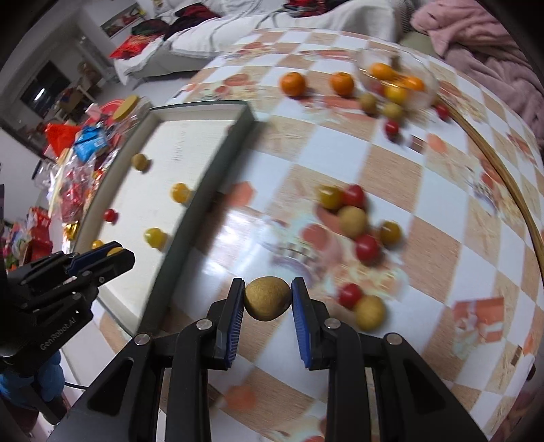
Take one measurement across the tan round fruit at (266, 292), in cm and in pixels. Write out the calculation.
True span ~ 2.6 cm
Endpoints: (265, 276), (270, 321)
Apparent span = sqrt((270 - 265)**2 + (321 - 276)**2) = 45 px
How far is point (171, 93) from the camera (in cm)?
140.5
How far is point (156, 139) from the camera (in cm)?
28.6
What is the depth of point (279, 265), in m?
0.182
